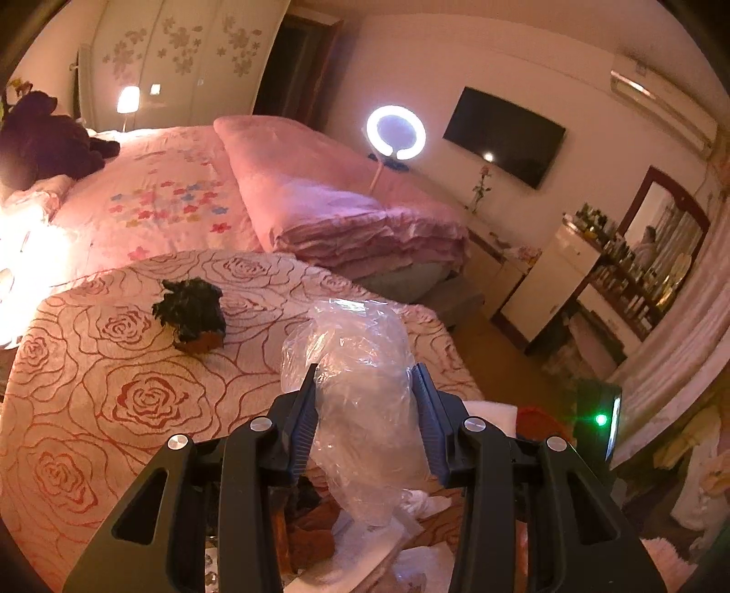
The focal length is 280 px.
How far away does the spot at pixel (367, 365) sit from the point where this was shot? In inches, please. Approx. 4.5 inches
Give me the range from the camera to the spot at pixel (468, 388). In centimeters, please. Approx. 35.4 centimeters
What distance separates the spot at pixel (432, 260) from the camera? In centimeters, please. Approx. 97.9 centimeters
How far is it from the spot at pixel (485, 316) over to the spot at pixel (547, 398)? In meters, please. Approx. 0.654 meters
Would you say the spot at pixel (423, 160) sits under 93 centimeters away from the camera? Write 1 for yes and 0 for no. 0
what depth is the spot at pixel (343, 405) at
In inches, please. Approx. 4.3 inches
